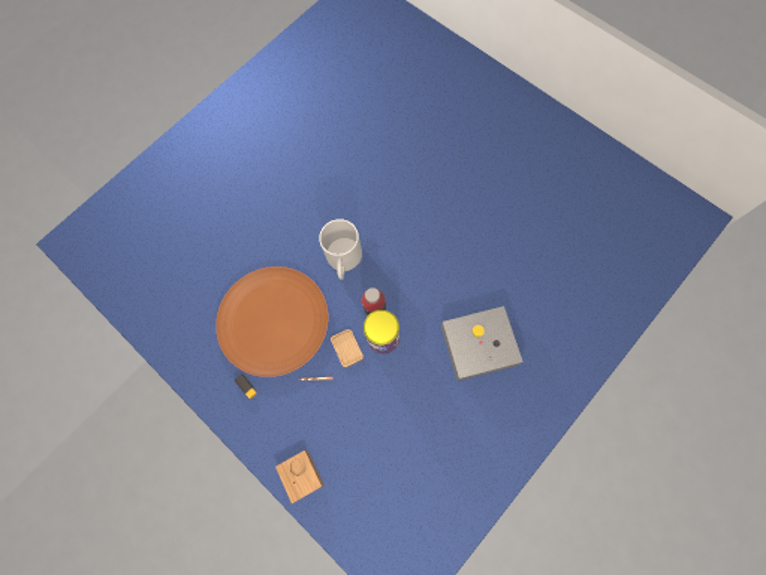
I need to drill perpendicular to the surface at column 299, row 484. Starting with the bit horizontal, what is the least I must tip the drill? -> 88°.
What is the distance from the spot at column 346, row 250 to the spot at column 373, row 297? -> 7.8in.
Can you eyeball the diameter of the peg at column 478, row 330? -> 1.0in.
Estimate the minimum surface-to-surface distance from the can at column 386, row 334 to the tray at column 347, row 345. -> 0.8in.
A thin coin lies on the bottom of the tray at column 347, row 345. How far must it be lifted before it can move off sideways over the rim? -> 0.3in.
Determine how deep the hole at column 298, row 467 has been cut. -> 0.3in.
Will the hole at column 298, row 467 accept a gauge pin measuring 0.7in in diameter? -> Yes.
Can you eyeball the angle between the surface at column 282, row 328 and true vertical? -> 90°.
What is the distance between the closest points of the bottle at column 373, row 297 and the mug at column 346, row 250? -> 2.6in.
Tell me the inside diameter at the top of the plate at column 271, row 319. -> 9.9in.
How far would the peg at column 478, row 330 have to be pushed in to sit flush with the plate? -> 0.4in.
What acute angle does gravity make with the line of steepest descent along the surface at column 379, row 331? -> 90°.
